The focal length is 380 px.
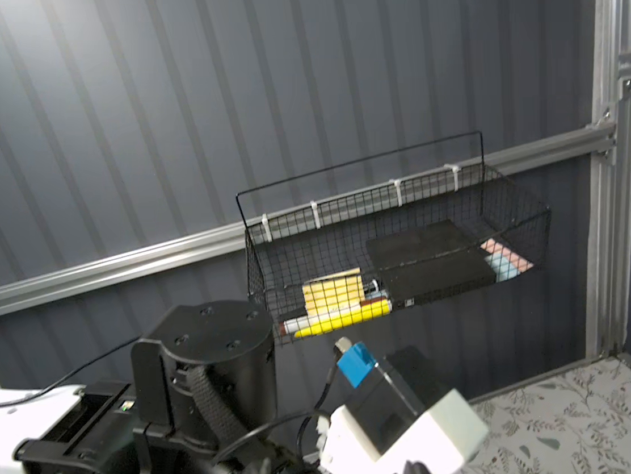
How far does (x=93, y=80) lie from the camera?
0.497 meters

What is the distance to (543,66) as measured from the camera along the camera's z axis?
554 millimetres

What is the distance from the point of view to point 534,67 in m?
0.554

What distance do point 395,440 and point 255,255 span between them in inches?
17.12

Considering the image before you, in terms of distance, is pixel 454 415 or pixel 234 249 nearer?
pixel 454 415

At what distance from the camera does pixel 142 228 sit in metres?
0.547

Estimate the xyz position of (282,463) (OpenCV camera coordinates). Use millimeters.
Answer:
(-16, 108, 189)

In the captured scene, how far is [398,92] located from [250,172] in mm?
231

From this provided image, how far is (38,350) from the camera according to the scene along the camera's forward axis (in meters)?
0.568

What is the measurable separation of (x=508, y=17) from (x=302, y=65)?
0.296 metres

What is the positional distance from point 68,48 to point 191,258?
271 millimetres

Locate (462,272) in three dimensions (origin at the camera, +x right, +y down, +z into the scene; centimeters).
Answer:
(19.0, 4.3, 47.8)

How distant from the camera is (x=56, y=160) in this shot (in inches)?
20.23

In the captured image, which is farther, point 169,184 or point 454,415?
point 169,184

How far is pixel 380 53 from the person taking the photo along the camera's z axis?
0.527 metres

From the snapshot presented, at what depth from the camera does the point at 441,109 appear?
1.815 feet

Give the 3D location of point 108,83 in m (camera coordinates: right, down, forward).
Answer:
(-0.252, -0.173, 0.500)

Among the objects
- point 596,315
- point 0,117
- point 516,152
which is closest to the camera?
point 0,117

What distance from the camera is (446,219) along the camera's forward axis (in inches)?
23.09

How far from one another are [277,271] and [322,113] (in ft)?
0.720

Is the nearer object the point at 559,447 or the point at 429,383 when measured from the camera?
the point at 429,383

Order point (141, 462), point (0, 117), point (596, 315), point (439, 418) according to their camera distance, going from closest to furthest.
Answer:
point (439, 418) < point (141, 462) < point (0, 117) < point (596, 315)

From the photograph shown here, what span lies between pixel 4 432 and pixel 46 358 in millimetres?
406
